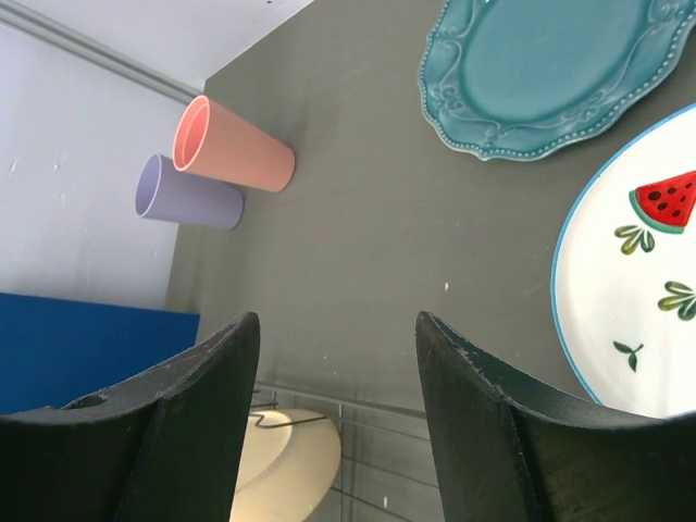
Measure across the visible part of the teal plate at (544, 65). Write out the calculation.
Real span ~ 18.7 cm
Opposite edges: (419, 80), (663, 80)
Apparent span = 663 - 419 = 244 px
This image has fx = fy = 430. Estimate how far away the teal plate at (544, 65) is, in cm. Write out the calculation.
Distance from the camera = focal length * real span / apparent span = 430 * 18.7 / 244 = 33.0 cm
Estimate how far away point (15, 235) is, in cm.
68.1
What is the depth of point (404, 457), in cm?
34.8
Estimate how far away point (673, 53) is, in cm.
24.4
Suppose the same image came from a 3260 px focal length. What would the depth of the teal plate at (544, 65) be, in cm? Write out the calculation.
Distance from the camera = focal length * real span / apparent span = 3260 * 18.7 / 244 = 249.8 cm
